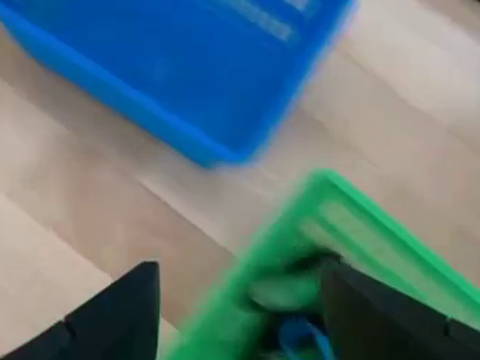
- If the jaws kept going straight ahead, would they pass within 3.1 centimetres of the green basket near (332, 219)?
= Nope.
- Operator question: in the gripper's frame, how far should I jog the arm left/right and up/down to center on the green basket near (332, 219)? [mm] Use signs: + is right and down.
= [49, 25]
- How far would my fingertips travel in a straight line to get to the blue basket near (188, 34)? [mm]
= 197
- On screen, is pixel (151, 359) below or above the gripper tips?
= Below.
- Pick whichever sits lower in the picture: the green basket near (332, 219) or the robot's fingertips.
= The robot's fingertips.
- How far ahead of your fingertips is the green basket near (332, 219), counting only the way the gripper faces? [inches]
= 3.9
